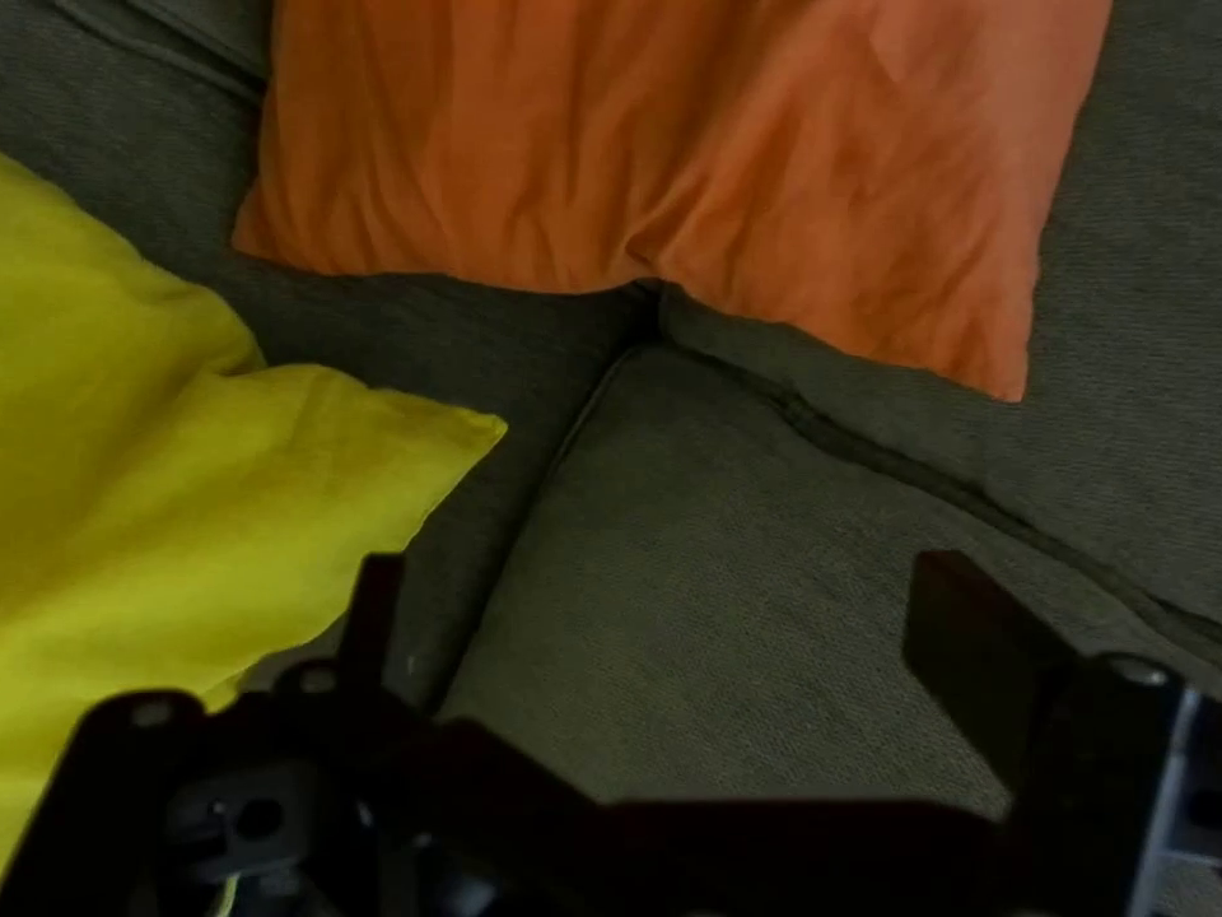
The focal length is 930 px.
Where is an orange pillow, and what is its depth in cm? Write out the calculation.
Pixel: (675, 139)
Opposite edges: (272, 54), (1050, 199)
Span in pixels = √((1050 - 272)² + (199 - 54)²) = 791 px
Real span ≈ 36.7 cm
Depth = focal length · real span / span in pixels = 930 · 36.7 / 791 = 43.1 cm
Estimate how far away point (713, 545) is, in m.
0.526
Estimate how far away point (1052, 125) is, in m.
0.410
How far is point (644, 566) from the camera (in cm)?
55.0
